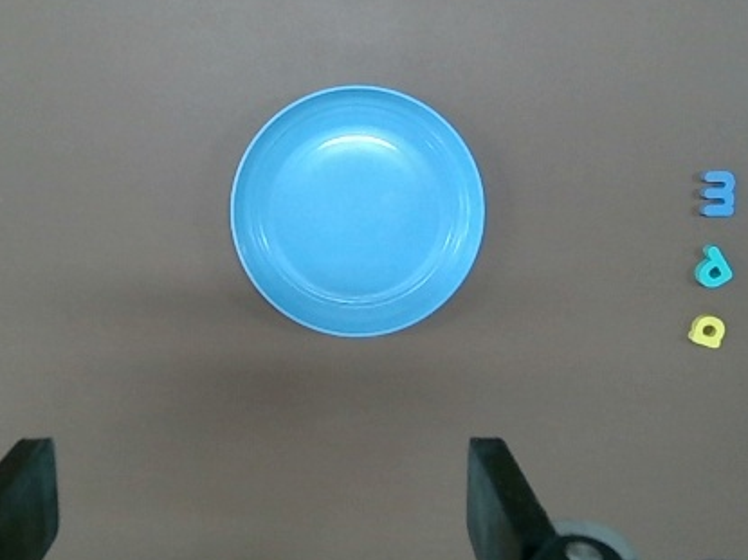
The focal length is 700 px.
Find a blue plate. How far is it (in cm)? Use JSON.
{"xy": [357, 195], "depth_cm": 56.0}
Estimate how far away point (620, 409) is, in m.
0.579
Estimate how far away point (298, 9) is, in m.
0.557
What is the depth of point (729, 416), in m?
0.579
